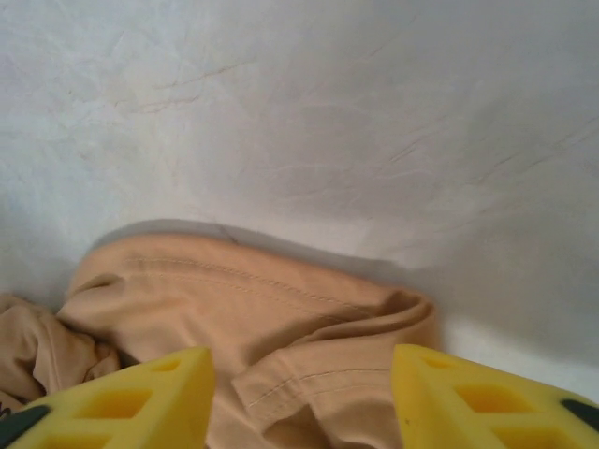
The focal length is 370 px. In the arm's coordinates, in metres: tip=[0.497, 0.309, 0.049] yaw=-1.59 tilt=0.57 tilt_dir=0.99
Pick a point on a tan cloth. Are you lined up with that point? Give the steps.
Tan cloth: at (302, 336)
Spot straight below the gripper: (342, 322)
Offset right in the image ≈ -0.014 m
Offset up in the image ≈ -0.008 m
Image right, in the arm's axes = (cos(yaw), sin(yaw)) = (cos(-1.59), sin(-1.59)) = (-0.019, -1.000)
Image up, in the arm's axes = (-sin(yaw), cos(yaw)) = (1.000, -0.019)
Move = offset right × image right + offset up × image up = -0.014 × (-0.019, -1.000) + (-0.008) × (1.000, -0.019) = (-0.008, 0.014) m
Target = tip + move = (0.497, 0.309) + (-0.008, 0.014) = (0.489, 0.323) m
Distance to move = √((-0.008)² + 0.014²) = 0.016 m
Lined up (within 0.02 m)? 0.016 < 0.02, so yes
